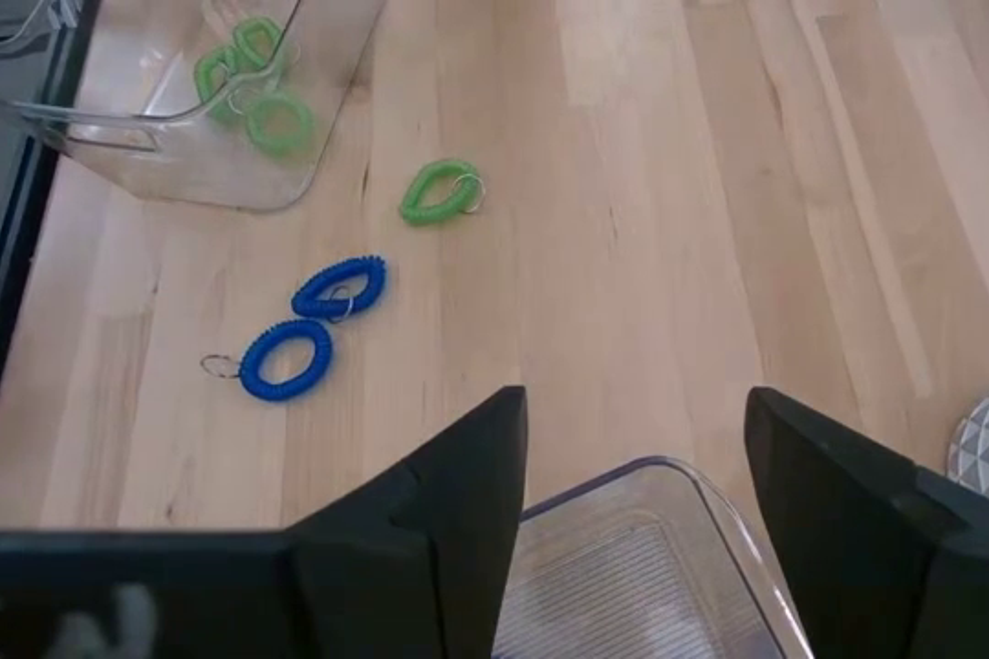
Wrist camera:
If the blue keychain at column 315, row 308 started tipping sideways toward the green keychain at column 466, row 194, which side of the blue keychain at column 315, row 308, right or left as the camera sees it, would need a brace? Right
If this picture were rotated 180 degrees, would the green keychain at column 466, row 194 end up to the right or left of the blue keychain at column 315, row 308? Left
